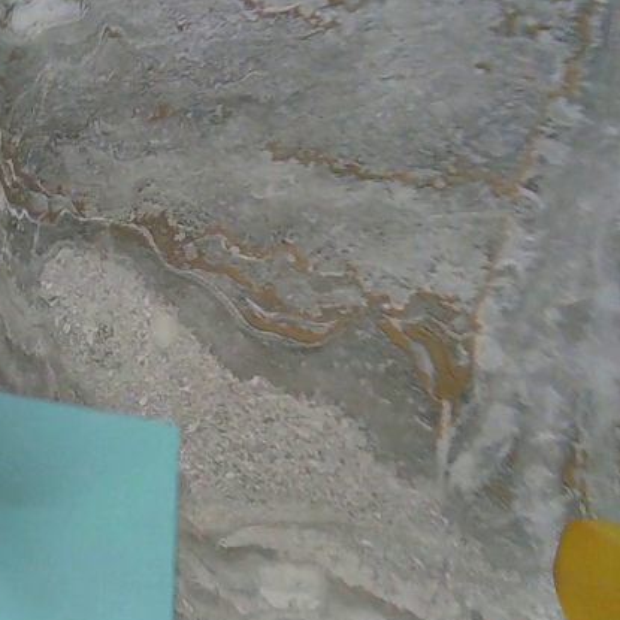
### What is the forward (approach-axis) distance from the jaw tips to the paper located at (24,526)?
0.115 m

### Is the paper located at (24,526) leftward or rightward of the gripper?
left

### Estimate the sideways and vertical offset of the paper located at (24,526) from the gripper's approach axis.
0.101 m to the left, 0.105 m down

